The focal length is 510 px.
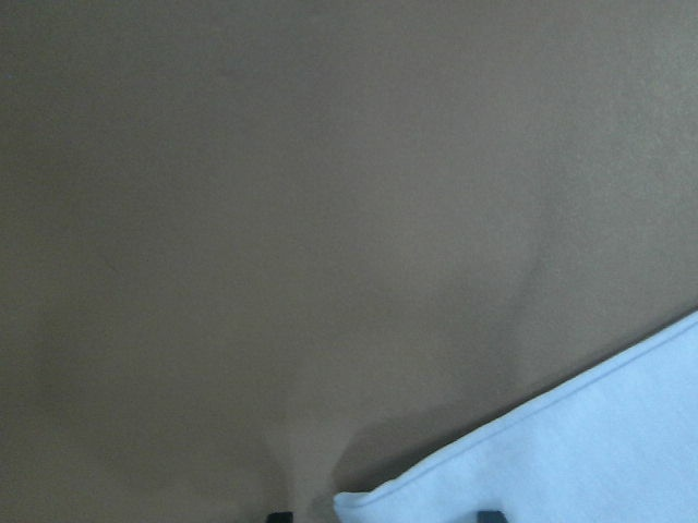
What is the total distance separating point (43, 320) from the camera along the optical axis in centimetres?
15.4

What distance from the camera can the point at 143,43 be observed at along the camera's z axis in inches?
6.21

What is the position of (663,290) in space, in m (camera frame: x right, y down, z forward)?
(0.104, 0.009, 0.167)

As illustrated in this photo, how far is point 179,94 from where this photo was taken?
158 mm

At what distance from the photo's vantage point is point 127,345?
0.16m

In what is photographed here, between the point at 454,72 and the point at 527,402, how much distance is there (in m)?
0.11

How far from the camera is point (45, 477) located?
0.503 feet

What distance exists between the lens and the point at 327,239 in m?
0.16

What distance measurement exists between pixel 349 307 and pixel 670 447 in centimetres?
11.3

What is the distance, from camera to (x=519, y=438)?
0.527 ft

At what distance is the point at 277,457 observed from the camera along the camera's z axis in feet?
0.52

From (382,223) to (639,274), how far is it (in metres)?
0.09

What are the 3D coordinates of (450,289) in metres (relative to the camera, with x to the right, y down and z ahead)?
(0.032, 0.008, 0.162)

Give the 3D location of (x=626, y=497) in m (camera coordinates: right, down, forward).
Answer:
(0.089, 0.075, 0.162)

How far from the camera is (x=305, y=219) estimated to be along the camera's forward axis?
0.16m

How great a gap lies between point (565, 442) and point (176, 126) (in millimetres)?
158

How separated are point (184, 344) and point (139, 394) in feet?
0.07
